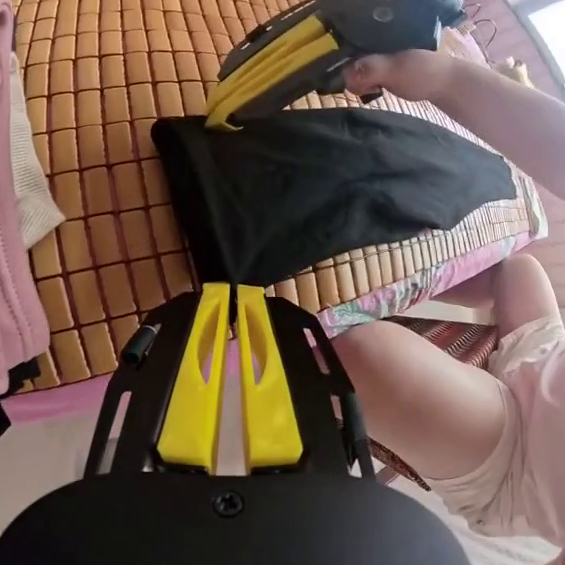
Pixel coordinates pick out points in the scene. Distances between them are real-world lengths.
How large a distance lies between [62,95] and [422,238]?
48.1 centimetres

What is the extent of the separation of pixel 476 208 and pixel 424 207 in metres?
0.266

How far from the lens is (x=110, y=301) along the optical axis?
0.192 m

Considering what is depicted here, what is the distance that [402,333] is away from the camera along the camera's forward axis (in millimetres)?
353

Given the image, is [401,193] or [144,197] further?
[401,193]

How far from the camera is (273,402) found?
74 mm

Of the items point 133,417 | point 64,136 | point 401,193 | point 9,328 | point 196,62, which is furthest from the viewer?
point 401,193

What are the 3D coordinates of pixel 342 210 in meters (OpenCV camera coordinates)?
(0.067, -0.078, 0.303)

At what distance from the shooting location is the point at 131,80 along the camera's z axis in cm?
19.9

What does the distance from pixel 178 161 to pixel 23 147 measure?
12.9 cm

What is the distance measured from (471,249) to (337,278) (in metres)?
0.391

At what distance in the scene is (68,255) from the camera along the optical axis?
17.5 centimetres

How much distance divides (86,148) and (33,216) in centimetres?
8.0

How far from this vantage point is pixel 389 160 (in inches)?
13.72

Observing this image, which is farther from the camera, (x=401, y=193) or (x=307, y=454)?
(x=401, y=193)

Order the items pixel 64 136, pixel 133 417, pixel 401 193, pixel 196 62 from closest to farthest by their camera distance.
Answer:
pixel 133 417 → pixel 64 136 → pixel 196 62 → pixel 401 193

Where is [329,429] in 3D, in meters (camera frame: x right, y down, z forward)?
(0.013, 0.038, 0.068)

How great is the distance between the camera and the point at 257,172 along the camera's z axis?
248mm

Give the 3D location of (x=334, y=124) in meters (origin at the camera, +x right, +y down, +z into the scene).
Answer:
(0.067, -0.186, 0.304)

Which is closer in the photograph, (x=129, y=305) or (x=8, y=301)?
(x=8, y=301)

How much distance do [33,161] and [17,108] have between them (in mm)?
48

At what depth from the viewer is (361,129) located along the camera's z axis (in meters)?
0.333

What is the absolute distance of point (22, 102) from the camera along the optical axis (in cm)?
12.9
